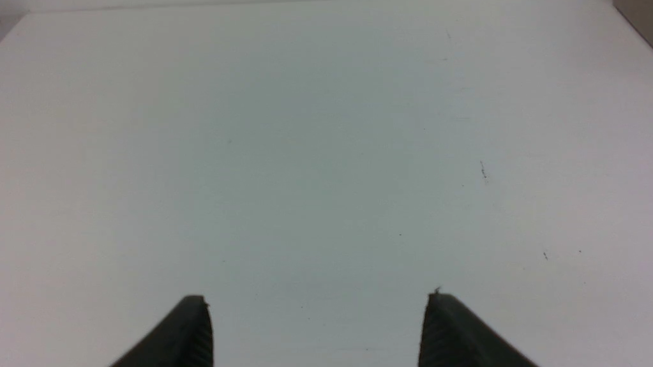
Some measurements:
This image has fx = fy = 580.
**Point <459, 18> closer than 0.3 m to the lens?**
No.

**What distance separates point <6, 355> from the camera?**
0.277 m.

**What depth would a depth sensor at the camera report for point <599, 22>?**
0.505 m.

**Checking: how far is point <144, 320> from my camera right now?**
0.290 m.

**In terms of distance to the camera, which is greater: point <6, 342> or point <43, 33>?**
Point <43, 33>.

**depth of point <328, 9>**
0.551 m.

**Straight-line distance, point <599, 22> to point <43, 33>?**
0.504 m.

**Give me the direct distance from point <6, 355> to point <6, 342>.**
0.008 m.

